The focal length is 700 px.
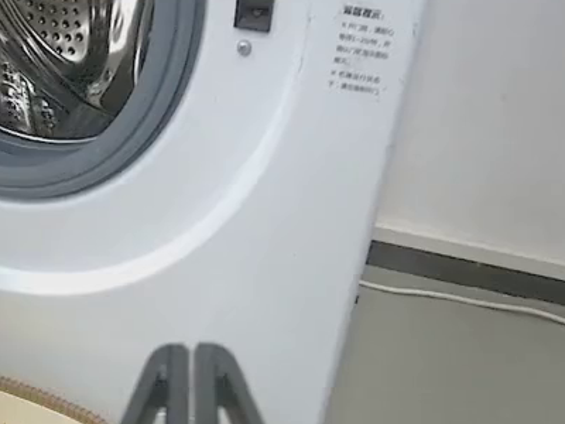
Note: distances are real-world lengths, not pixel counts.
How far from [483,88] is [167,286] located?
0.588 meters

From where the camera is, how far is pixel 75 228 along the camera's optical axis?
53.6 cm

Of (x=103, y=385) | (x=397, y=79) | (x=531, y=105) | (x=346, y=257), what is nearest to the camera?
(x=397, y=79)

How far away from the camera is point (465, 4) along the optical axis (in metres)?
0.919

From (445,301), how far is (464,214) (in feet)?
0.420

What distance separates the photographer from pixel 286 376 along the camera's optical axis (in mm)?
535

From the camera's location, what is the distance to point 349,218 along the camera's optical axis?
46.1cm

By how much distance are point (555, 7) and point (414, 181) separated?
0.873 feet

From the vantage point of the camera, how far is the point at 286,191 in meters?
0.463

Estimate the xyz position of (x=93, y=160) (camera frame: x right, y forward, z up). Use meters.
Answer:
(-0.138, 0.507, 0.039)

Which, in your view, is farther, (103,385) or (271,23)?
(103,385)

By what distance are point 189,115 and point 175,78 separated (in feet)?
0.084

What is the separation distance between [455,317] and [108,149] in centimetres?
66.4

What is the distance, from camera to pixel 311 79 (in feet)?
1.402

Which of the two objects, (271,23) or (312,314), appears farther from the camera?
(312,314)

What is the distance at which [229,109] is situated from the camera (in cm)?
46.8

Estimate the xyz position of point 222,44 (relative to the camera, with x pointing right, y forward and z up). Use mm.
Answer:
(-39, 450, 103)

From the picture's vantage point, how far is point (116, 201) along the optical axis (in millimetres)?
517

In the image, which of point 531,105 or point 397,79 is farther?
point 531,105

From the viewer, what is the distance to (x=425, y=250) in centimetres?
107.1

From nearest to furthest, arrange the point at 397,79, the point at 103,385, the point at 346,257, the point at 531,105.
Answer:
the point at 397,79 → the point at 346,257 → the point at 103,385 → the point at 531,105

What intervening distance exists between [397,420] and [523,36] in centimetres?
48.4

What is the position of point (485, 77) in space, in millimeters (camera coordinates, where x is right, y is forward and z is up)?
(248, 951, 164)
